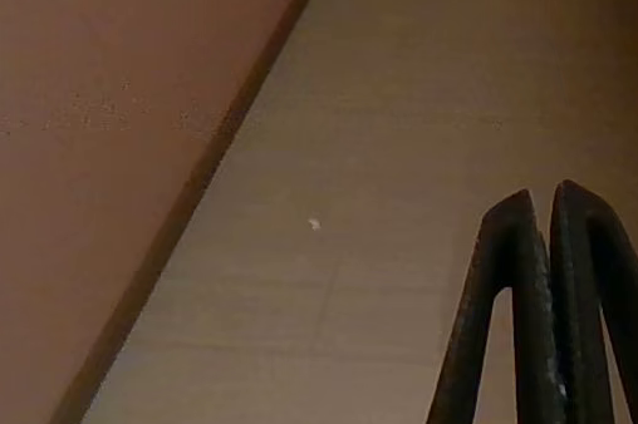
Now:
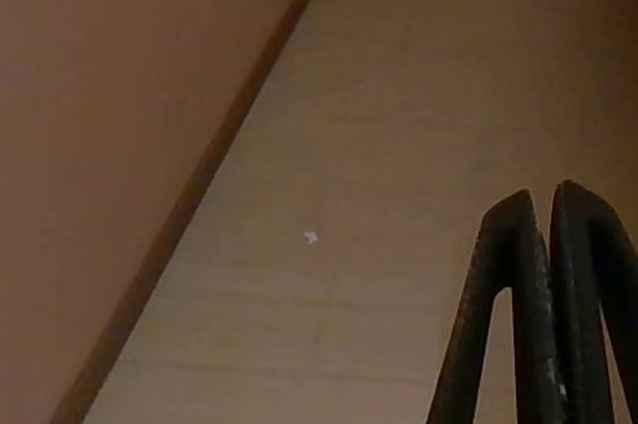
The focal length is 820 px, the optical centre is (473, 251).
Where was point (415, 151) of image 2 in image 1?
[414, 141]
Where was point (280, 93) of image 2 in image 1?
[282, 86]
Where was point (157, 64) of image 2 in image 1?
[164, 54]
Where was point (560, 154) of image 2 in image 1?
[556, 145]
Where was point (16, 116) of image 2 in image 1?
[31, 99]
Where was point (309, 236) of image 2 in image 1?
[312, 223]
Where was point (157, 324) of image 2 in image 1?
[164, 307]
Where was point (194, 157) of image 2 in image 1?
[198, 146]
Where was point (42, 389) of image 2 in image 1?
[53, 366]
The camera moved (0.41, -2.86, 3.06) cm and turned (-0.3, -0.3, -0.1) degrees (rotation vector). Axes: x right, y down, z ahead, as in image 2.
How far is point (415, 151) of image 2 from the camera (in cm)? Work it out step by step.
In image 1: (414, 141)
Lens distortion: small
Without the rotation = (414, 141) rotated by (0.3, 0.3, 0.1) degrees = (418, 137)
Disparity in y = 137 − 151 = -14 px
Pixels from centre = 137 − 251 = -114 px
Depth = (focal length × move down − pixels from centre × move ahead) / disparity = (820 × (-2.86) − (-114) × 3.06) / (-14) = (-2345.2 − (-348.84)) / (-14) = -1996.36 / (-14) = 142.6 cm
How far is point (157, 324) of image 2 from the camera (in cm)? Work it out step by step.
In image 1: (164, 307)
Lens distortion: small
Without the rotation = (164, 307) rotated by (0.3, 0.3, 0.1) degrees = (169, 302)
Disparity in y = 302 − 324 = -22 px
Pixels from centre = 302 − 251 = 51 px
Depth = (focal length × move down − pixels from centre × move ahead) / disparity = (820 × (-2.86) − 51 × 3.06) / (-22) = (-2345.2 − 156.06) / (-22) = -2501.26 / (-22) = 113.7 cm
